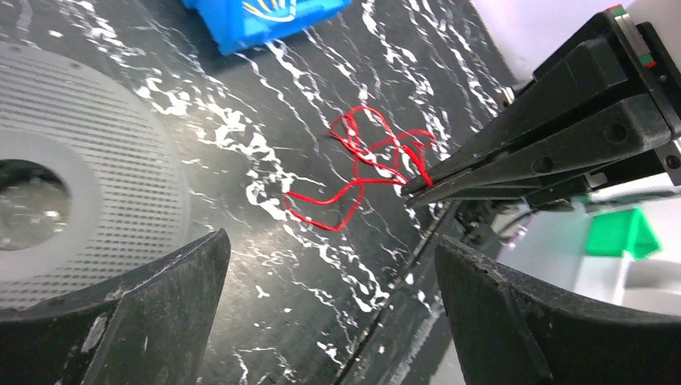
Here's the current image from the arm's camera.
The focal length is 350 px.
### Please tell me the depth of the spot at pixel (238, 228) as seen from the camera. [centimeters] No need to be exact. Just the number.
34

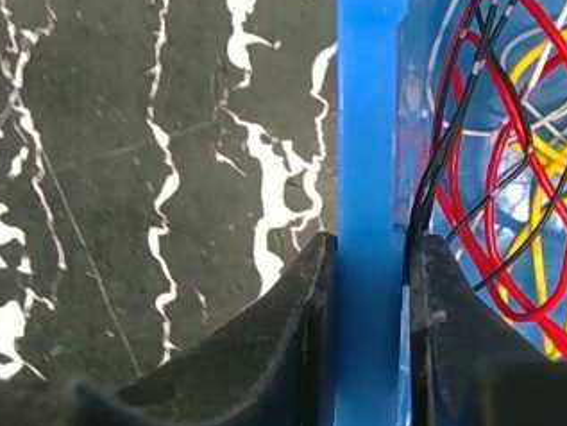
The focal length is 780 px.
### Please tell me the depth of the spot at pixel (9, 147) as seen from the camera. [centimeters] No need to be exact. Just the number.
27

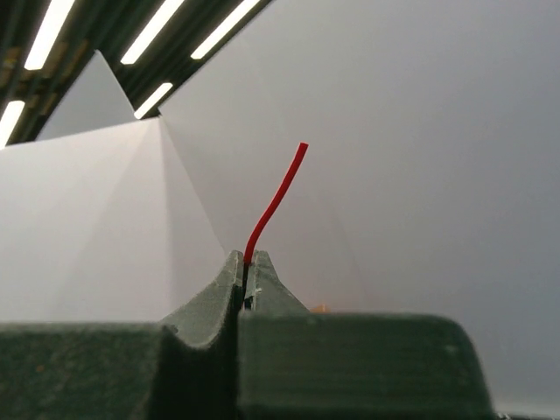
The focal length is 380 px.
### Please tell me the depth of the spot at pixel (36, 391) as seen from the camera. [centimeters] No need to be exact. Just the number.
3

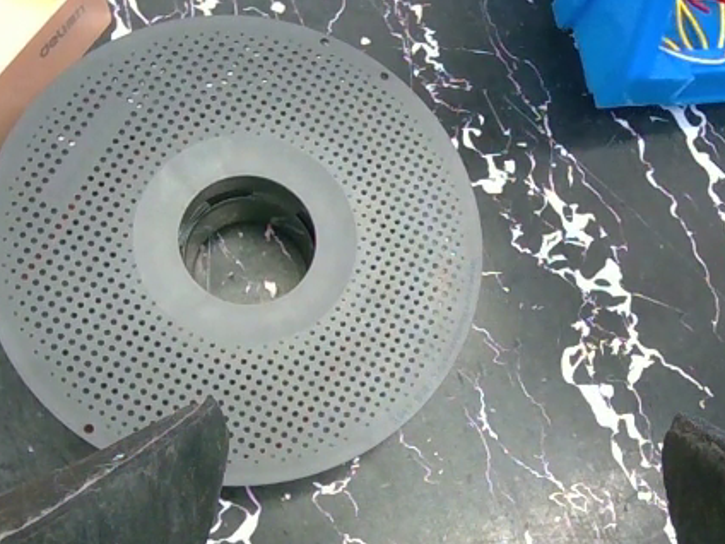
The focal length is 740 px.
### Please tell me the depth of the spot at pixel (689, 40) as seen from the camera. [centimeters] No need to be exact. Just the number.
39

